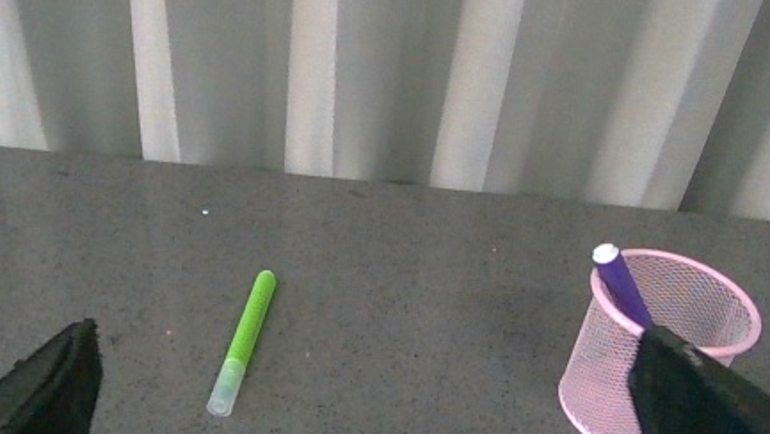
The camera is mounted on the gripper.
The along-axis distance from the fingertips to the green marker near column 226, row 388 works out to 0.251 m.
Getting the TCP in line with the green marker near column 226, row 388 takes 0.051 m to the left and 0.255 m down.
